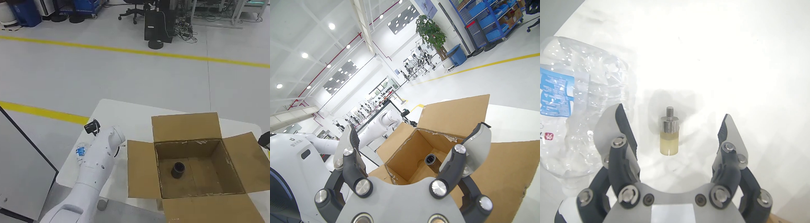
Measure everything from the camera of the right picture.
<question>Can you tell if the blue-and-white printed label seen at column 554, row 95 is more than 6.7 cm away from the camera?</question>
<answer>Yes.</answer>
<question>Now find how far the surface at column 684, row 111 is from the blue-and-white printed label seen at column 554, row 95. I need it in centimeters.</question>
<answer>13.8 cm.</answer>
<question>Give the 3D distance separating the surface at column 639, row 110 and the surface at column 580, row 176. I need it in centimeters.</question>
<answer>10.6 cm.</answer>
